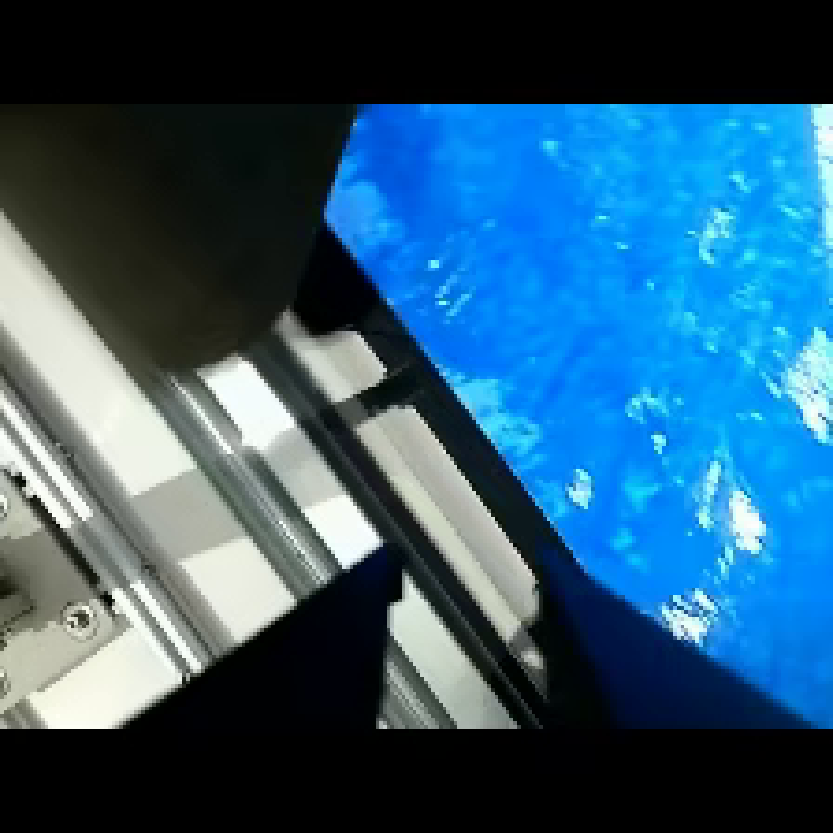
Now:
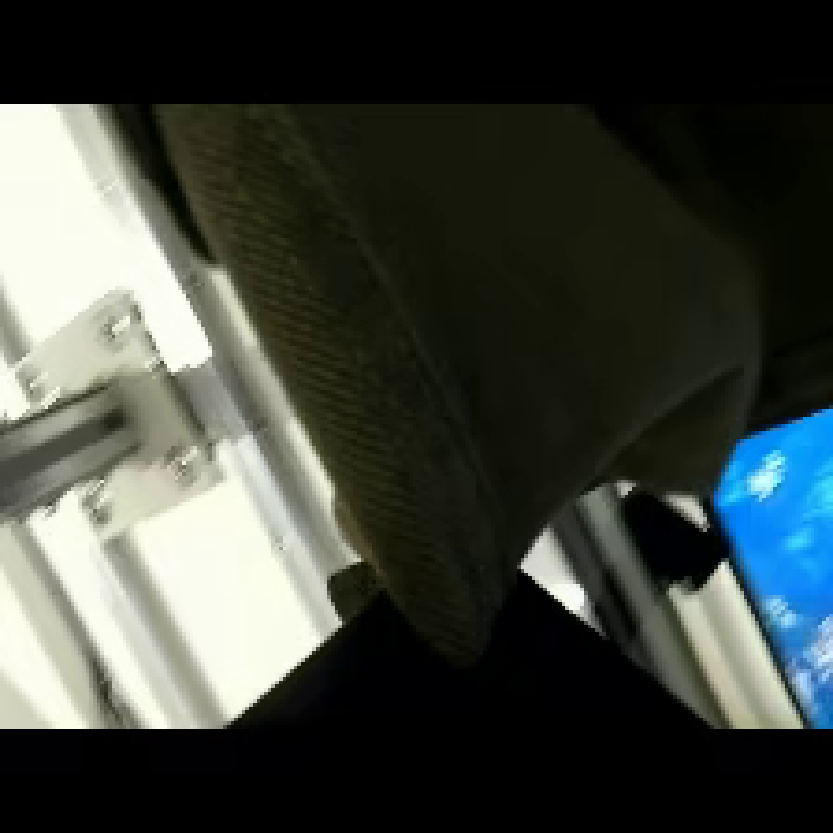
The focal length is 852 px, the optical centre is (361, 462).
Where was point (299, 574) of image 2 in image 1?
hidden
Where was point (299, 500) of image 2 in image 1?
[202, 635]
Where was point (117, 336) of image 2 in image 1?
[9, 500]
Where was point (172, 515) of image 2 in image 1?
[73, 675]
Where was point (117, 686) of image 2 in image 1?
out of view
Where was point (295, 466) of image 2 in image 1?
[196, 601]
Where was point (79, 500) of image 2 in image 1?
out of view
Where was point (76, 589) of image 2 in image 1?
out of view
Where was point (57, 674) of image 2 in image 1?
out of view
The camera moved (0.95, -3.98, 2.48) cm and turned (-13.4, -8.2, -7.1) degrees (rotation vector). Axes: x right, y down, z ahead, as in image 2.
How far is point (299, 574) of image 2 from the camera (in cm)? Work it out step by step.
Same point in image 1: hidden, so can't triangulate
Estimated depth ≈ 42.7 cm
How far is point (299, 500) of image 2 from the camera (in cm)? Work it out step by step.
Same point in image 1: (202, 635)
Lens distortion: small
With the camera's turn undone = (202, 635) rotated by (13.4, 8.2, 7.1) degrees = (320, 420)
Disparity in y = 420 − 500 = -80 px
Pixels from centre = 420 − 462 = -42 px
Depth = (focal length × move down − pixels from centre × move ahead) ÷ disparity = (852 × (-3.98) − (-42) × 2.48) ÷ (-80) = (-3390.96 − (-104.16)) ÷ (-80) = -3286.8 ÷ (-80) = 41.1 cm
